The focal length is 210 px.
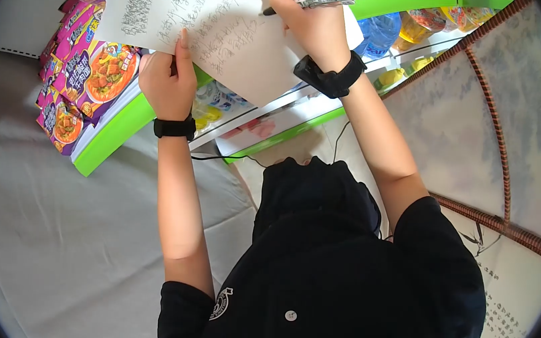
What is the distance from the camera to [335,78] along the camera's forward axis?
20.1 cm

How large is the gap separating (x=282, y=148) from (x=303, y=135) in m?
0.17

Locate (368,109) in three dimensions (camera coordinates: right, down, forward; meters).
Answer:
(0.120, -0.072, 0.222)

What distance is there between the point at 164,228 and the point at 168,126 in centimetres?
15.3

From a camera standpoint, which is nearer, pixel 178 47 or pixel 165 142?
pixel 178 47

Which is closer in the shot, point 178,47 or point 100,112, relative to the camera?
point 178,47

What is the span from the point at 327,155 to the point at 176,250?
1174mm

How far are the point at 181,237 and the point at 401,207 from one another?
0.32 meters

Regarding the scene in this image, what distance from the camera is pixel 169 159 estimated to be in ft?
0.85

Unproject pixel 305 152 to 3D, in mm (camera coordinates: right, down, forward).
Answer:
(232, -105, 1336)

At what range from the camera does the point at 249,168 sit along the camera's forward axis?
55.10 inches

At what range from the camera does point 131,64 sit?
21.0cm

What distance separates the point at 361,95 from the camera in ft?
0.69

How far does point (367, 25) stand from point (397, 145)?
359 mm

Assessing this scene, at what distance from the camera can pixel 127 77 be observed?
0.22 m

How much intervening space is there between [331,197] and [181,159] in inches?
11.93

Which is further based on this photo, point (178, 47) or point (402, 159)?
point (402, 159)

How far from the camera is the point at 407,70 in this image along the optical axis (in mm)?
963

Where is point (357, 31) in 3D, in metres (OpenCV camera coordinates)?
(0.128, -0.197, 0.228)

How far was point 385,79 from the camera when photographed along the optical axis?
0.92 m

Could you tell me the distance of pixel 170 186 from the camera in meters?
0.27
